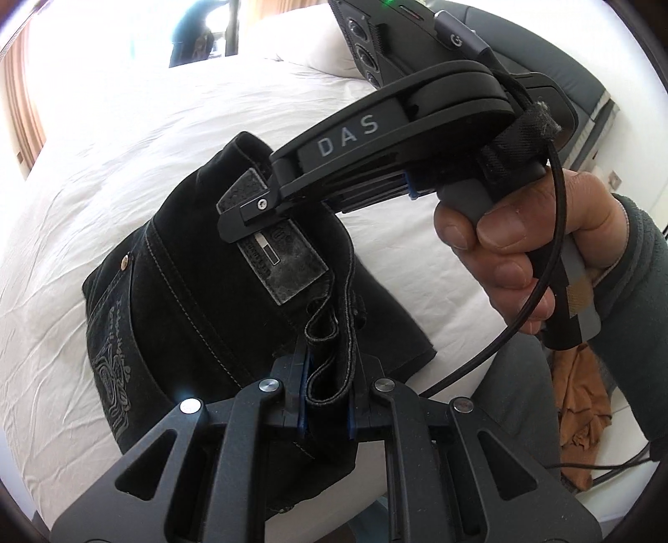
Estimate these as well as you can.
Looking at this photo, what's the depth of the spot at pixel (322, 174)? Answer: It's 7.2 centimetres away.
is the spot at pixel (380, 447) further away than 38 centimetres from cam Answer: no
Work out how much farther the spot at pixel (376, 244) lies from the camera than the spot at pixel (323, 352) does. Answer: The spot at pixel (376, 244) is 22.5 centimetres farther back.
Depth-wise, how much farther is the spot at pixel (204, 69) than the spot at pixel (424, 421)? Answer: About 83.1 centimetres further away.
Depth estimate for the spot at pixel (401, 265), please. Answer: It's about 31.3 centimetres away.
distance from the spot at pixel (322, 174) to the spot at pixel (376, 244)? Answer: I'd say 25.9 centimetres.
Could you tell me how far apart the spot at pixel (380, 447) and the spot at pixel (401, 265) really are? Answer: About 21.1 centimetres apart.
